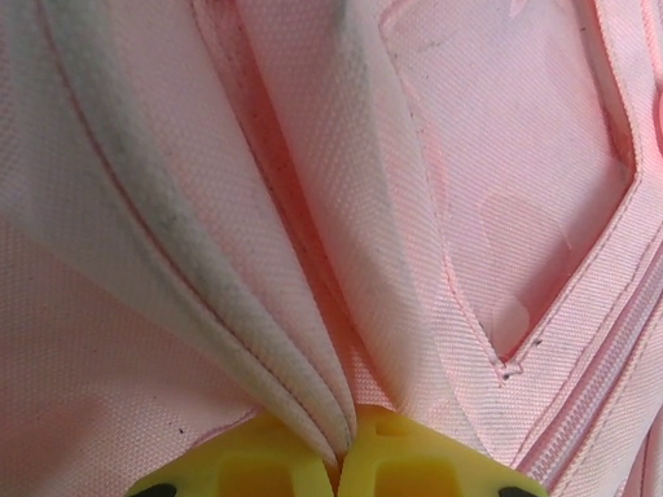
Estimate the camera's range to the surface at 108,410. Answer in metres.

0.094 metres.

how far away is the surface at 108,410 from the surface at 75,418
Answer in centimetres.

0.6 centimetres.

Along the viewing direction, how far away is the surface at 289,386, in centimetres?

7.4 centimetres.

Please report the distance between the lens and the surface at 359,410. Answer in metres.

0.085 metres.

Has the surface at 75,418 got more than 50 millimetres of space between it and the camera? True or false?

True.

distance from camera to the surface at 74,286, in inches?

3.4 inches.

